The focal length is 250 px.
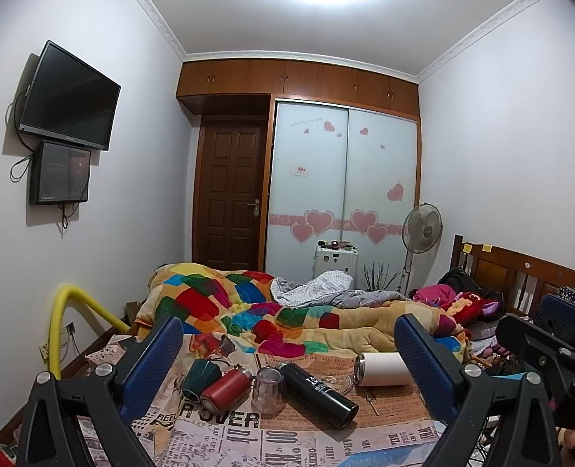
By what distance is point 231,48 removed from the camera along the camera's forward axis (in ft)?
6.678

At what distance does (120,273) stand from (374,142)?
2540 mm

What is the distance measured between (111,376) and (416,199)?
274.3 centimetres

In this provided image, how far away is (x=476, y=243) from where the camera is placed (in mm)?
1440

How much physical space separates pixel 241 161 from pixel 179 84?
1.210m

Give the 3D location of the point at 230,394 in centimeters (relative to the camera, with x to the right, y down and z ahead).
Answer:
(-11.7, 32.4, 42.7)

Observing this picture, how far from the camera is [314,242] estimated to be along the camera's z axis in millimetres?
2438

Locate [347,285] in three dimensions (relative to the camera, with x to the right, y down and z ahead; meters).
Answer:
(0.329, 0.284, 1.349)

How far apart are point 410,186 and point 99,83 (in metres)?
2.760

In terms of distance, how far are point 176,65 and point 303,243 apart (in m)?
2.287

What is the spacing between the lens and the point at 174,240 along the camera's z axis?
270.2 centimetres

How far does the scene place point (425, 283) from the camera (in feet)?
6.979

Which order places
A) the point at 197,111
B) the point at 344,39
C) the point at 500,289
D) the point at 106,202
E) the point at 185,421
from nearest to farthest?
the point at 185,421 → the point at 500,289 → the point at 106,202 → the point at 344,39 → the point at 197,111

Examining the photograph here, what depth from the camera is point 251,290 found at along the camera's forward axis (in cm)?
123.5

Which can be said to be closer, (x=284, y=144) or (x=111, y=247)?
(x=111, y=247)

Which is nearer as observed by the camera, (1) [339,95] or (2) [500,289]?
(2) [500,289]

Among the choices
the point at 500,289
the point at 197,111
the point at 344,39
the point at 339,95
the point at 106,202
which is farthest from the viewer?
the point at 197,111

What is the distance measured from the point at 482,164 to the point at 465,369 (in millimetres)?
1933

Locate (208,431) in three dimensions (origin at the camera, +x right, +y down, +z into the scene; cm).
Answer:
(-15.2, 37.4, 35.5)

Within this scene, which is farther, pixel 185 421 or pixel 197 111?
pixel 197 111

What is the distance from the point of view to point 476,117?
1.354 meters

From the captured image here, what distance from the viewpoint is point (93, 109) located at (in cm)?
97.7

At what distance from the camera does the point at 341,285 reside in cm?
121.5
